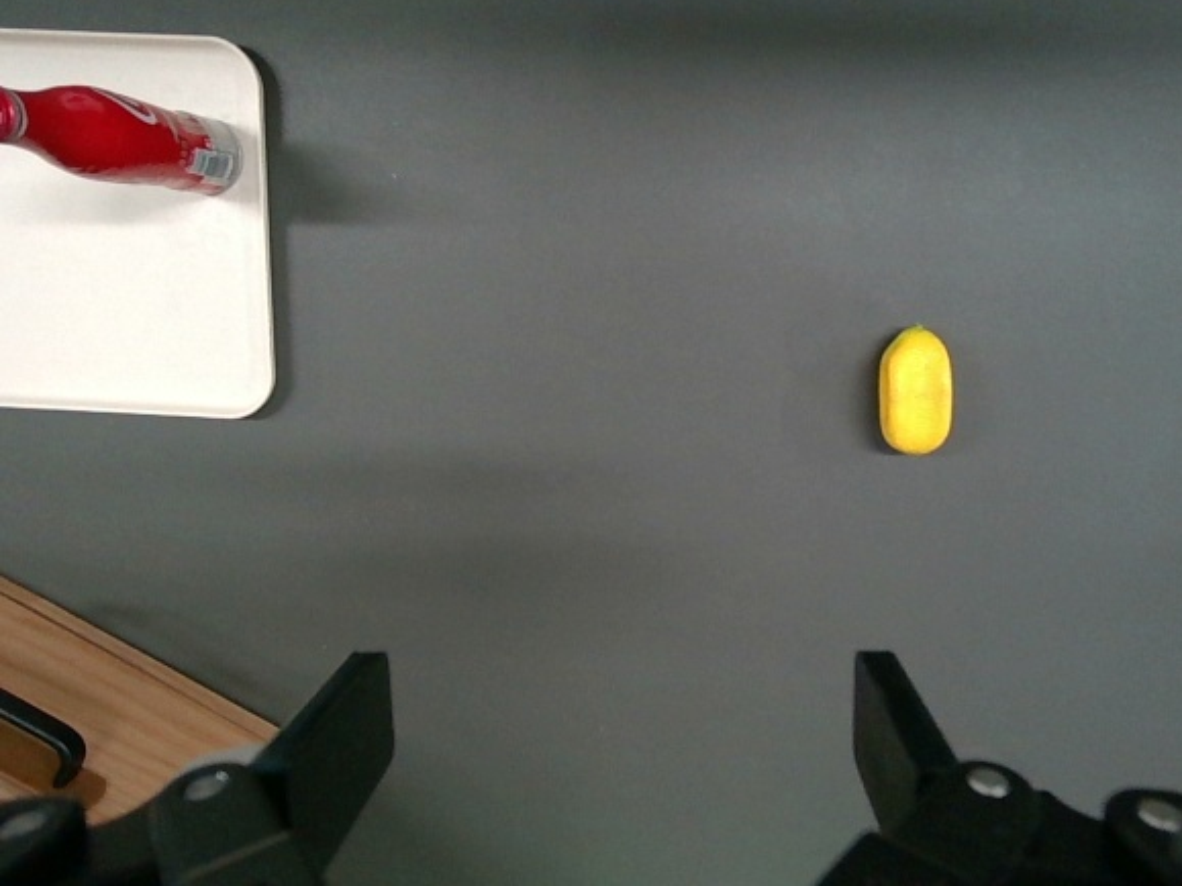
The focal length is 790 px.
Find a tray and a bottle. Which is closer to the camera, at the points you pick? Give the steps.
Tray: pixel (123, 315), depth ≈ 57.7 cm
Bottle: pixel (121, 135), depth ≈ 44.5 cm
Depths: 44.5 < 57.7
Closer to the camera: bottle
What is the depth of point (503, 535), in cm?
59.4
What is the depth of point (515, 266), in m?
0.56
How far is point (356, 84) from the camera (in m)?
0.54
